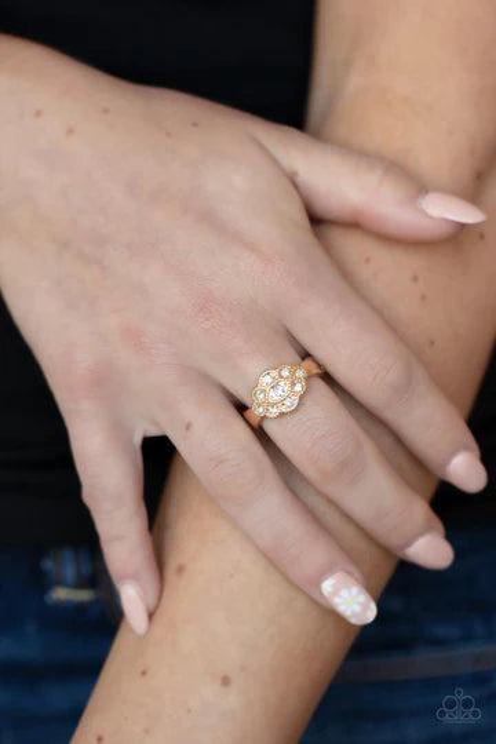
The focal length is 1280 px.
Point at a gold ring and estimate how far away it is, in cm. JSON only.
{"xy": [280, 390], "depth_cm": 27.0}
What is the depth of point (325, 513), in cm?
28.4
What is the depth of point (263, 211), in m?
0.28
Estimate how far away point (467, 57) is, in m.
0.29
